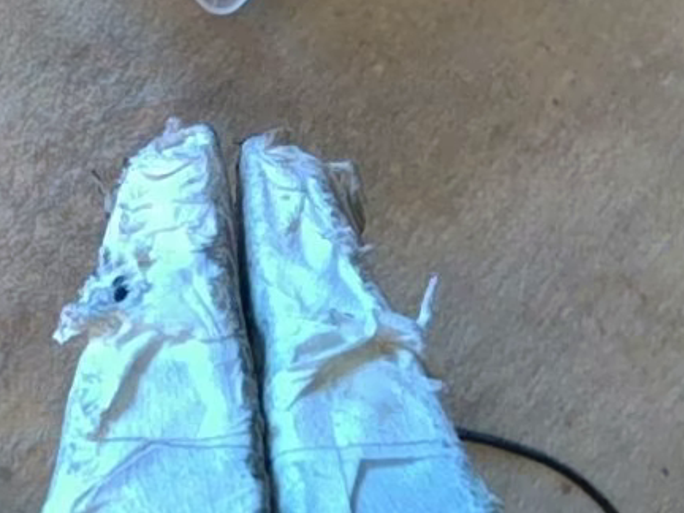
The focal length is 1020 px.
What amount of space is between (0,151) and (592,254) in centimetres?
31.7

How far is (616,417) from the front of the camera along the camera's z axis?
584 millimetres

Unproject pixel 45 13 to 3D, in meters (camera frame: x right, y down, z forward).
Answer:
(-0.155, -0.127, 0.506)

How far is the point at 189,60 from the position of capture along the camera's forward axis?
20.52 inches

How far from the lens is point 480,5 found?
0.543 m

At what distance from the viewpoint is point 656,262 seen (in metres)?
0.576

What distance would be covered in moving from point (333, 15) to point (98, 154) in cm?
14.2

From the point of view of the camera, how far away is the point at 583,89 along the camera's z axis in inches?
21.94

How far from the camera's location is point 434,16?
539mm

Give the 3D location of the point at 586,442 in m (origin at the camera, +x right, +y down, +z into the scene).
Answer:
(0.125, 0.100, 0.583)

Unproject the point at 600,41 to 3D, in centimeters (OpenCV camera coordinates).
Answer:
(12.9, -11.1, 55.6)

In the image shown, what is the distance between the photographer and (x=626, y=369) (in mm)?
581

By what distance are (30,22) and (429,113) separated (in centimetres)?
21.4

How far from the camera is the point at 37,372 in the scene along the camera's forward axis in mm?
528

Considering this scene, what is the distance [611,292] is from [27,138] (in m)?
0.320

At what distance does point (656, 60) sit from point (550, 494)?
0.775 ft

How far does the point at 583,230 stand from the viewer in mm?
567

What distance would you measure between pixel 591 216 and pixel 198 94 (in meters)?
0.216
